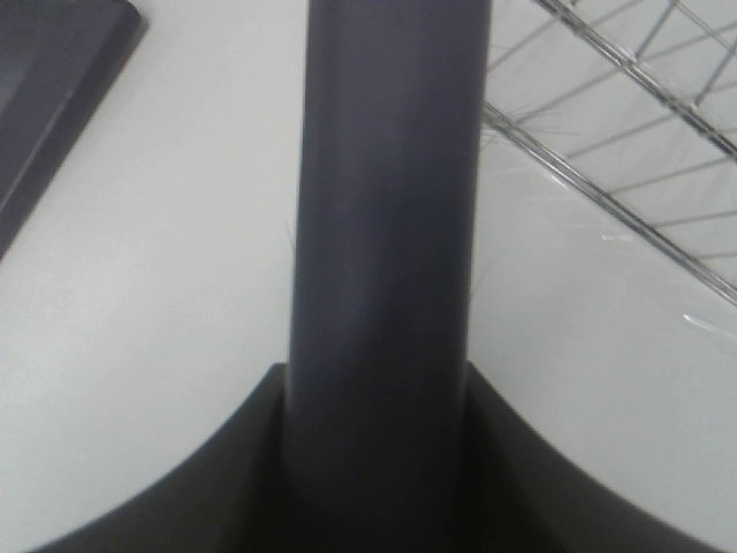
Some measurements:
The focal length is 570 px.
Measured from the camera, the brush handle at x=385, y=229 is 3.6 inches away.
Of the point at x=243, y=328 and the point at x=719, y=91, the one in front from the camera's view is the point at x=243, y=328.
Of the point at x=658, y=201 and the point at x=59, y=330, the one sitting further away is the point at x=658, y=201.
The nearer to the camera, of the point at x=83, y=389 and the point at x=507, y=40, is the point at x=83, y=389.
